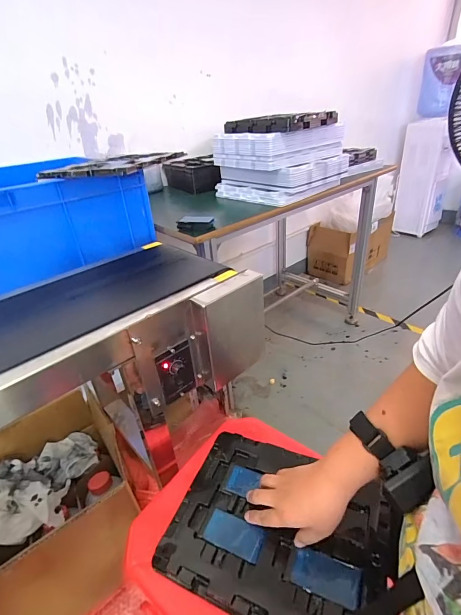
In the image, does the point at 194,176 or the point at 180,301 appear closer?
the point at 180,301

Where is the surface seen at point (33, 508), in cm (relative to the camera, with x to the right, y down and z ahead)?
(-40.5, 41.3, 68.5)

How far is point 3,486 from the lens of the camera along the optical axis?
0.693 metres

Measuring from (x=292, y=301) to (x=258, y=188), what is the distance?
1013 mm

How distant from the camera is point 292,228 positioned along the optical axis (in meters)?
2.073

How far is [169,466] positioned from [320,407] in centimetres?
81.2

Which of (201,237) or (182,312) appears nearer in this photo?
(182,312)

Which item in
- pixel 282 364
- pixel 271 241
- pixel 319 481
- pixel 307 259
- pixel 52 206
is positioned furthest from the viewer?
pixel 307 259

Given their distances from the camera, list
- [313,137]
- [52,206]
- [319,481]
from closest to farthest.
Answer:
1. [319,481]
2. [52,206]
3. [313,137]

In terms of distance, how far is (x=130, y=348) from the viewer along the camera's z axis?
447 mm

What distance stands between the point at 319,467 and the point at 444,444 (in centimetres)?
18.1

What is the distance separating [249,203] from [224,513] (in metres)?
0.838

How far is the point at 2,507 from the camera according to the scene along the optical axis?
27.43 inches

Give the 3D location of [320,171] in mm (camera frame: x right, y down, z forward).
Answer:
(271, -410, 1003)

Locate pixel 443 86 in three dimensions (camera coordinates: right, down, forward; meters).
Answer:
(1.345, -1.398, 2.100)

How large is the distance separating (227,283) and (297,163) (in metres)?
0.660

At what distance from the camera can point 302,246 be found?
218.4 cm

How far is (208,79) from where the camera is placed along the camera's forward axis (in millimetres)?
1224

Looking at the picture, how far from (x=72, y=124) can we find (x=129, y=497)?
3.495 ft

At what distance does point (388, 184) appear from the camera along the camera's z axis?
2.384 meters

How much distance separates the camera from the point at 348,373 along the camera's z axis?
142.7 cm

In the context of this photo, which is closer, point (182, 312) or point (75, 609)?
point (182, 312)

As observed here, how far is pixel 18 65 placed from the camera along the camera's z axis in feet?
2.880
